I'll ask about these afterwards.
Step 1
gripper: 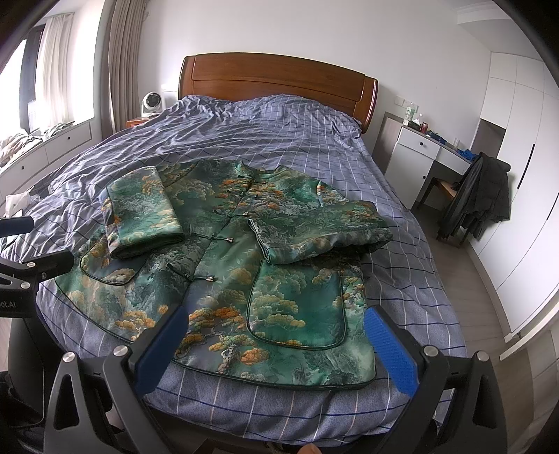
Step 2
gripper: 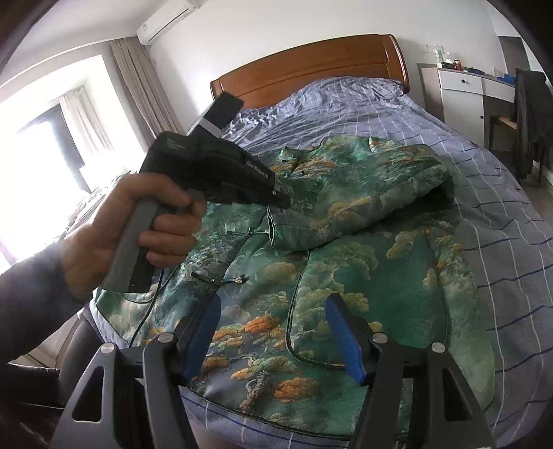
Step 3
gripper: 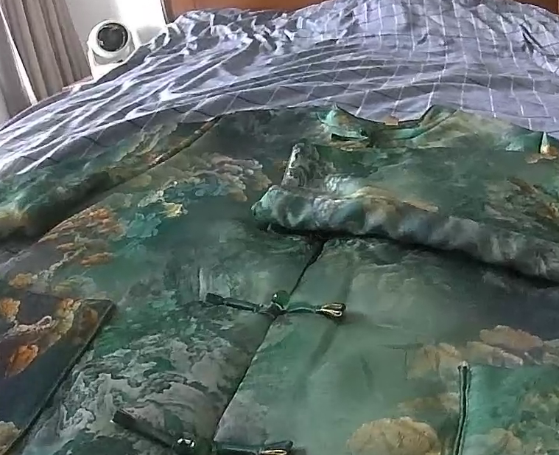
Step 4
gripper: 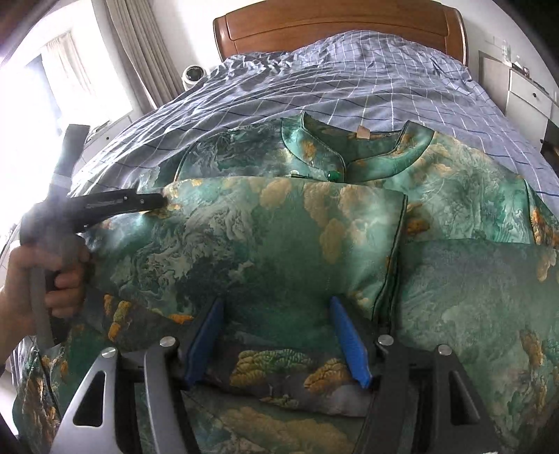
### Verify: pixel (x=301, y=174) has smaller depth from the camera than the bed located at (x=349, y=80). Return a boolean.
true

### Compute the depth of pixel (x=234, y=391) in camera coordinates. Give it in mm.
86

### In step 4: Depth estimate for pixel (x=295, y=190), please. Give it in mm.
129

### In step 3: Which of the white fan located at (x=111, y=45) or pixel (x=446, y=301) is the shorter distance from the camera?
pixel (x=446, y=301)

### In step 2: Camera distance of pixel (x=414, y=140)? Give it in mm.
417

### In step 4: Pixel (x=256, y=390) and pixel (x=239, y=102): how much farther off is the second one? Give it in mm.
351

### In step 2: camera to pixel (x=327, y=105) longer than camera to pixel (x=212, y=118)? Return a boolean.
true

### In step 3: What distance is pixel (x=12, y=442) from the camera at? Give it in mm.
179

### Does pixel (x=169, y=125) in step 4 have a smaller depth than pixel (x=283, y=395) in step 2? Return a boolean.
false

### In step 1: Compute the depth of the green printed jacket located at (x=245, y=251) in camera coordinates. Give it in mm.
357

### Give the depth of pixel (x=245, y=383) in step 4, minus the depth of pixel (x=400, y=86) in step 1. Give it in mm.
-1345

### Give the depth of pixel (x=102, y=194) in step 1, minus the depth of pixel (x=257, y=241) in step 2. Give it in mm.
87

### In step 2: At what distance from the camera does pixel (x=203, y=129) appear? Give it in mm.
155

